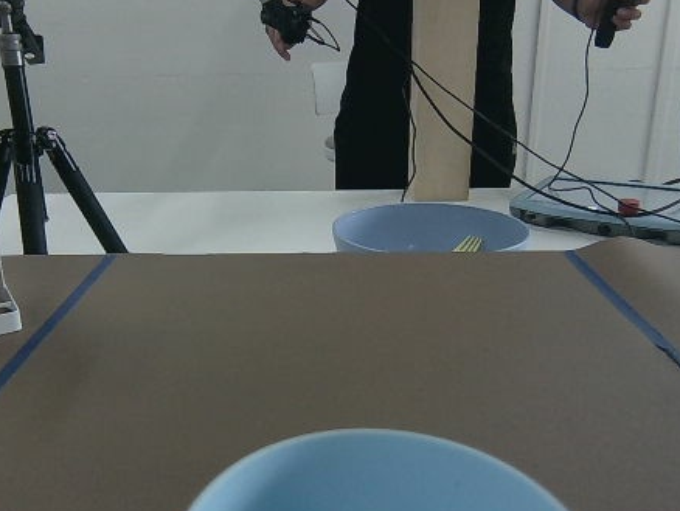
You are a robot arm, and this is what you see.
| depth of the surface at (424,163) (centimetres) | 120.7 |
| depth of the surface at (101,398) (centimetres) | 39.3 |
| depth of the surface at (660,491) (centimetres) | 31.7 |
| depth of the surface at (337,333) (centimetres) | 47.4 |
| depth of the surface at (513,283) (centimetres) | 56.1 |
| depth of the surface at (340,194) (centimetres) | 128.1 |
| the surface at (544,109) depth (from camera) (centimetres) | 248.0 |
